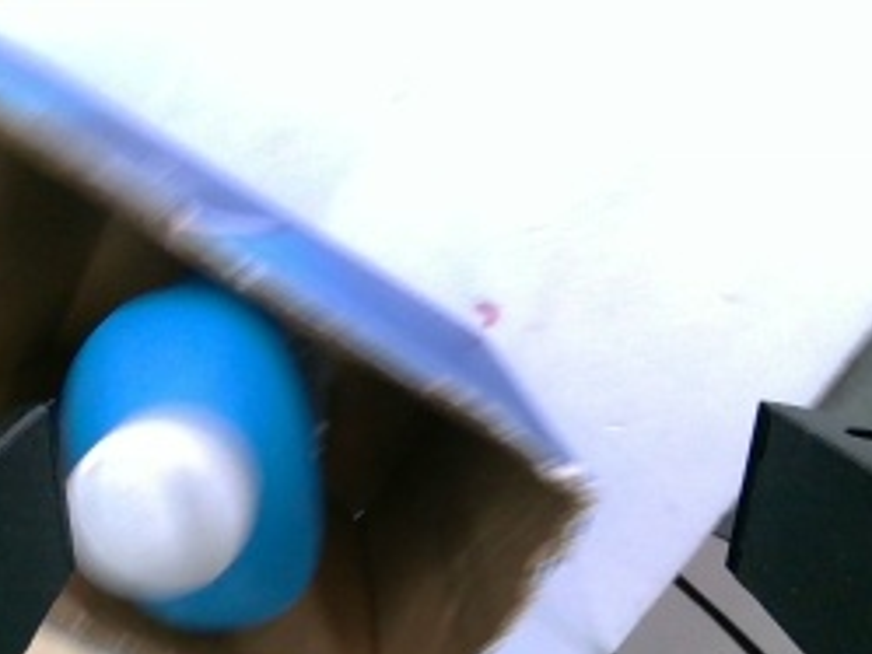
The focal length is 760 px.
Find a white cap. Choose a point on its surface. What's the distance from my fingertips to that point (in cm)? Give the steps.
Where the fingertips would meet: at (397, 470), depth ≈ 11.4 cm
White cap: at (166, 480), depth ≈ 13.0 cm
Ahead = object depth - fingertip depth = 13.0 - 11.4 = 1.6 cm
Right of the fingertips ≈ -3.8 cm
Down from the fingertips ≈ 0.3 cm
Straight-line distance = √(ahead² + right² + down²) = √(1.6² + (-3.8)² + 0.3²) = 4.1 cm
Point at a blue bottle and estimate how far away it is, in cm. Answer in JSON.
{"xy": [187, 407], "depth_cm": 14.3}
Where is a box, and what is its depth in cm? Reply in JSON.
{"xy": [453, 568], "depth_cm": 22.3}
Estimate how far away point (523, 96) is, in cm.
29.4
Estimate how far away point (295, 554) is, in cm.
16.9
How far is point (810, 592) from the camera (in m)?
0.09
